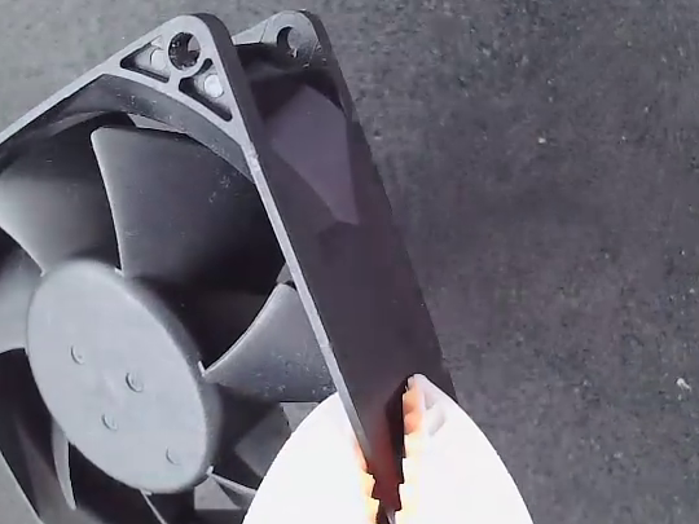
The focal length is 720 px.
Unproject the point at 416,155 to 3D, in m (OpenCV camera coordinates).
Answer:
(0.017, -0.028, 0.187)

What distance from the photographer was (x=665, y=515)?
188 millimetres

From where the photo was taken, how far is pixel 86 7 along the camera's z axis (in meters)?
0.202

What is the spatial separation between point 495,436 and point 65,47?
7.18 inches

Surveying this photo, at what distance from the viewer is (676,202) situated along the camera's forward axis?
0.564 feet

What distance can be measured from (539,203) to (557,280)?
21 mm

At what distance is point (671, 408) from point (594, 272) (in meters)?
0.047

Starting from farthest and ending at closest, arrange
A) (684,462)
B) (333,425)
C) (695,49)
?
1. (684,462)
2. (695,49)
3. (333,425)

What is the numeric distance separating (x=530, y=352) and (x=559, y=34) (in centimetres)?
8.7

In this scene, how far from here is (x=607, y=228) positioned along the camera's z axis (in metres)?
0.178

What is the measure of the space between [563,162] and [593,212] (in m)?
0.015

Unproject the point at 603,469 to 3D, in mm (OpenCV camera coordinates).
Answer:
(74, 61, 191)

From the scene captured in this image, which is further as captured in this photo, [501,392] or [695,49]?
[501,392]

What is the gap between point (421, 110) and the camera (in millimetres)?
184

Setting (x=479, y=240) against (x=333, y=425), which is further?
(x=479, y=240)

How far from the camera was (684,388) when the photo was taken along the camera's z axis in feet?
0.592

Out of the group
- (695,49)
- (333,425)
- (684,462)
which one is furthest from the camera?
(684,462)

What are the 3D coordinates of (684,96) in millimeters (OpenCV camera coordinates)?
(88, -45, 165)

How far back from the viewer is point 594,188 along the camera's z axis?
177 mm

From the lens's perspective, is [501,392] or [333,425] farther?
[501,392]

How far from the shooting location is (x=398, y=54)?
7.17 inches

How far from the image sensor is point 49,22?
8.12 inches
